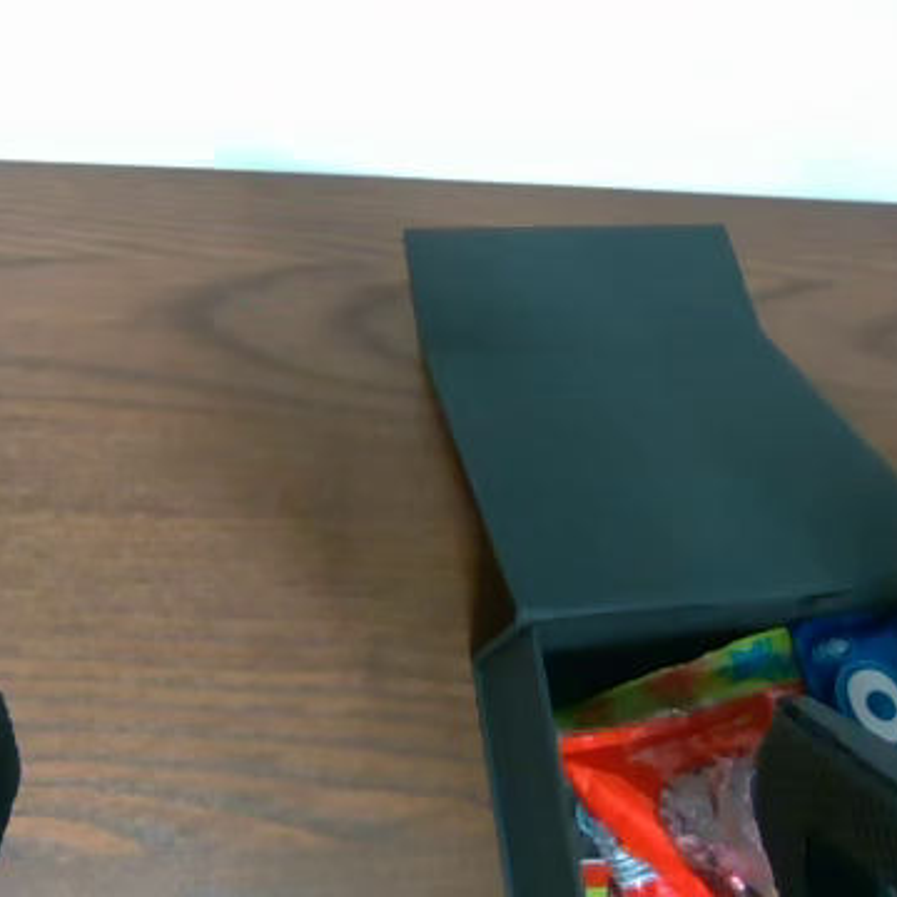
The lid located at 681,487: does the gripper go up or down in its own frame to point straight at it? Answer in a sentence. In the tool frame, pointing straight at the lid located at 681,487 requires the gripper to move down.
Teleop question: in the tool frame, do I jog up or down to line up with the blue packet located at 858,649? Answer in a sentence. For pointing at the blue packet located at 858,649, the required vertical shift in gripper coordinates is down.
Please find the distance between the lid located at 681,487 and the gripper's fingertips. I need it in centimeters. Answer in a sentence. From the fingertips, the distance to the lid located at 681,487 comes to 29.3cm.
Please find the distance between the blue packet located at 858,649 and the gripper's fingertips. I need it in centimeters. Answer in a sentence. From the fingertips, the distance to the blue packet located at 858,649 comes to 32.7cm.
